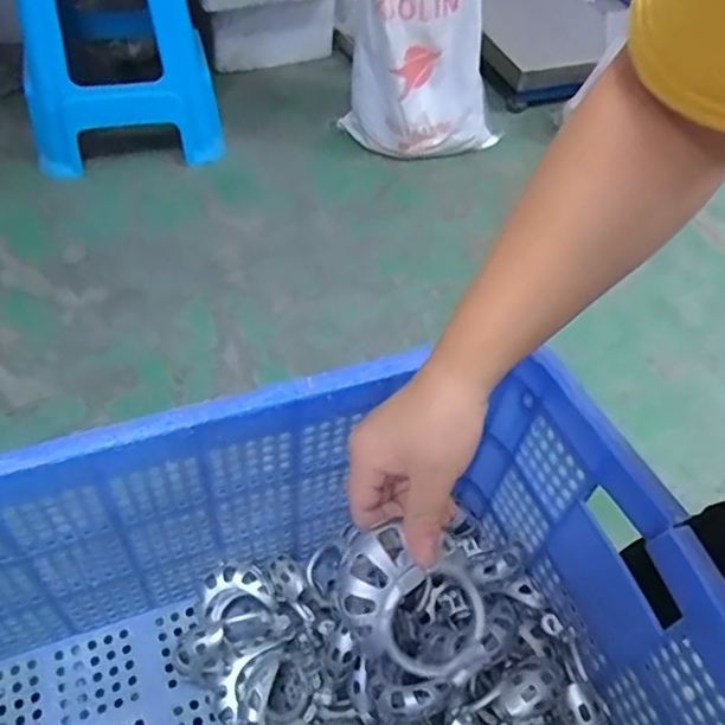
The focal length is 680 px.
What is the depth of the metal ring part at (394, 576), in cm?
38.8
